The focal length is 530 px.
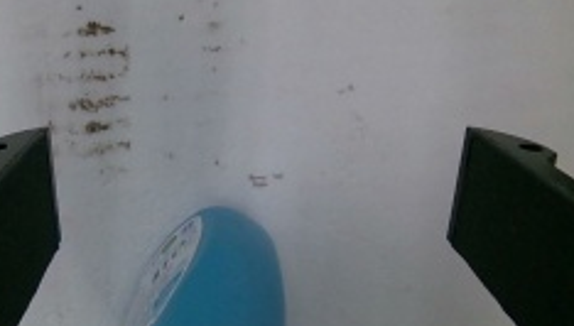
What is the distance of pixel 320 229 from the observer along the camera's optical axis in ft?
0.85

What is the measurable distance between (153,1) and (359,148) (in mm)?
117

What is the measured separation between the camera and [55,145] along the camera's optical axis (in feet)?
0.78

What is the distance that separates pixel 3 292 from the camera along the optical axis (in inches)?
3.11

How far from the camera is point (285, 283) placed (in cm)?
26.1

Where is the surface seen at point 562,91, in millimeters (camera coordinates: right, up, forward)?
(125, 33, 263)

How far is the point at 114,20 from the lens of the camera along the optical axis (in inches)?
9.10

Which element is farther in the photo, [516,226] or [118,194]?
[118,194]

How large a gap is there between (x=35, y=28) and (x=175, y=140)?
0.271 feet

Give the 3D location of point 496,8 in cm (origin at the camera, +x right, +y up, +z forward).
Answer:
(9.3, 7.0, 25.3)

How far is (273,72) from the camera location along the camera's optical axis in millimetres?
244

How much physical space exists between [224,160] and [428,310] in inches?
4.84

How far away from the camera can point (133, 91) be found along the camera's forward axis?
0.24 m

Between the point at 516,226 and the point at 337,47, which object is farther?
the point at 337,47

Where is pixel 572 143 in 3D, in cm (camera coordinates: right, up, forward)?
(13.0, 0.9, 26.8)

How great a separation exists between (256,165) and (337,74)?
56mm

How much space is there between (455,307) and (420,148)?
3.17 inches

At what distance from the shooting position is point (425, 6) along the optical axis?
0.25m

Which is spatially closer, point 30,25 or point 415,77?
point 30,25

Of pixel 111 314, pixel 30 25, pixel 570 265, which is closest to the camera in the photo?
pixel 570 265

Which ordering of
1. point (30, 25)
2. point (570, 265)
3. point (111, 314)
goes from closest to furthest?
1. point (570, 265)
2. point (30, 25)
3. point (111, 314)

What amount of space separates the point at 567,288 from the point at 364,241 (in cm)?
17.8

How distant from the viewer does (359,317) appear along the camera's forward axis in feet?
0.88
